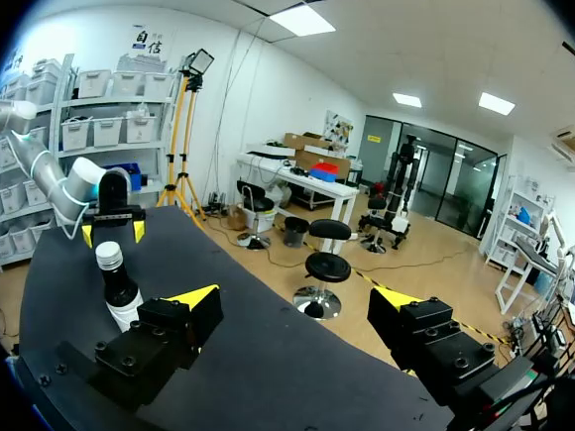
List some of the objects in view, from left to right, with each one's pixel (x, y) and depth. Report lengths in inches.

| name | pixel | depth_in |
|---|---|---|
| white storage bin | [139, 129] | 48.5 |
| white storage bin | [157, 85] | 47.5 |
| yellow tripod | [190, 82] | 57.9 |
| black office chair | [255, 199] | 71.6 |
| black trash bin | [295, 227] | 87.4 |
| cardboard box | [297, 142] | 120.8 |
| black office chair | [319, 302] | 57.2 |
| white desk | [341, 193] | 69.0 |

